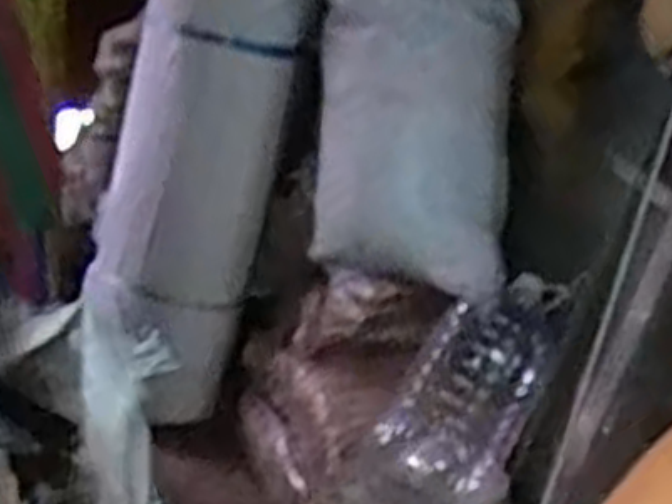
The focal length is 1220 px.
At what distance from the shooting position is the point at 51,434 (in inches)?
45.87

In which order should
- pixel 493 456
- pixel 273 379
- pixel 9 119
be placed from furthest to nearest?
pixel 273 379
pixel 493 456
pixel 9 119

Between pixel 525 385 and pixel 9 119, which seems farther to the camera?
pixel 525 385

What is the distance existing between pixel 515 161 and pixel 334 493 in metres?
0.657

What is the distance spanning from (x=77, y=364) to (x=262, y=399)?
975mm

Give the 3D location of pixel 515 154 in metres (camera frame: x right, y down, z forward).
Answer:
(0.306, -0.166, 2.065)

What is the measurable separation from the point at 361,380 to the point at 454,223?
0.306 m

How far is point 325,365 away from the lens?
2024 mm

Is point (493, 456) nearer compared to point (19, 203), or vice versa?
point (19, 203)

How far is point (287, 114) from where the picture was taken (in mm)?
2233

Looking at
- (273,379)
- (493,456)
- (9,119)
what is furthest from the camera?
(273,379)

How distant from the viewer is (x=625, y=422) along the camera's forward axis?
6.136 ft

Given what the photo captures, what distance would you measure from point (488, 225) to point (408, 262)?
165 millimetres

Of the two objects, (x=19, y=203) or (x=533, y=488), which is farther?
(x=533, y=488)

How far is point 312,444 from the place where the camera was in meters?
2.040

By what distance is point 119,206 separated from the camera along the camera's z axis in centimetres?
216.9

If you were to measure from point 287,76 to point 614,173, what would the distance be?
0.610m

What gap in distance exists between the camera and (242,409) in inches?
85.64

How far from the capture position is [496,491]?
5.977 feet

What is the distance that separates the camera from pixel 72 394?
3.910ft

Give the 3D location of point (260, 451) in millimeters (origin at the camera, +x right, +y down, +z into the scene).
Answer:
(-127, 341, 2123)

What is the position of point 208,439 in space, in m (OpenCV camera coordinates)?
(-0.218, 0.325, 2.154)

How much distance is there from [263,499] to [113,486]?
3.318 feet
